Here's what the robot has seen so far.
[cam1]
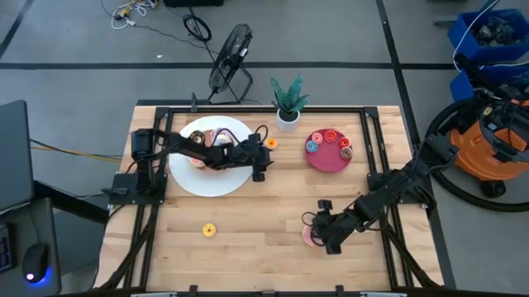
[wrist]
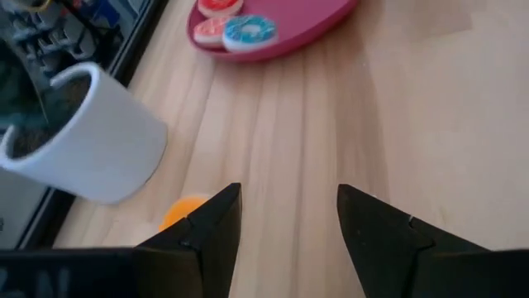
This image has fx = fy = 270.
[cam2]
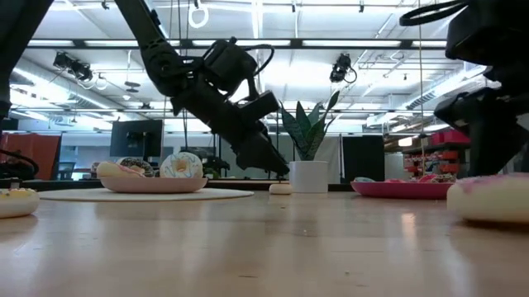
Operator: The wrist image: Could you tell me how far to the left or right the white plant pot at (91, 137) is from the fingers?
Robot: Approximately 13.1 centimeters to the left.
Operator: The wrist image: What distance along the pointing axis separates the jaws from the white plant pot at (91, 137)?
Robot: Approximately 7.8 centimeters.
